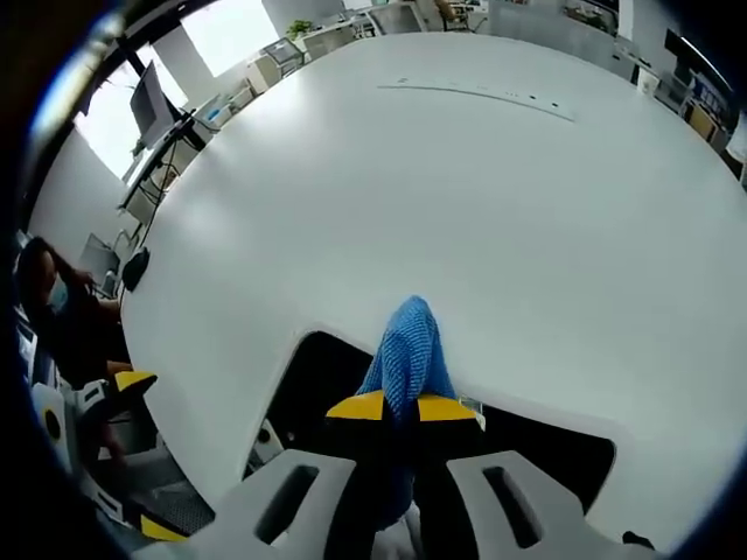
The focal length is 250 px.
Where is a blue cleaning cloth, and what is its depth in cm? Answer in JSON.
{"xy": [409, 366], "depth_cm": 9.9}
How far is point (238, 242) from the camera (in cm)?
22.0
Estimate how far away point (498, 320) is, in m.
0.138
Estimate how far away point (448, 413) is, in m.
0.080
